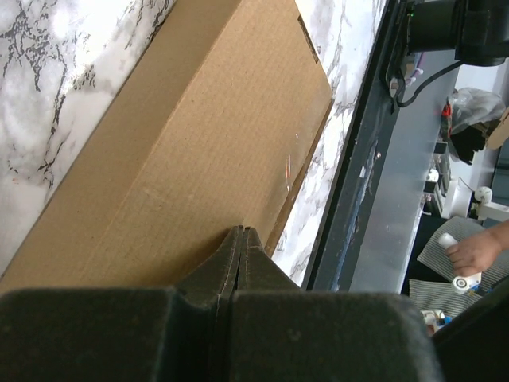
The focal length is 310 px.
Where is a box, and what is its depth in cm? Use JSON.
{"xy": [196, 153], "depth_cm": 11.9}
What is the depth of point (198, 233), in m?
0.13
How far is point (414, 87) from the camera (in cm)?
54.6
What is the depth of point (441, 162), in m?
0.86
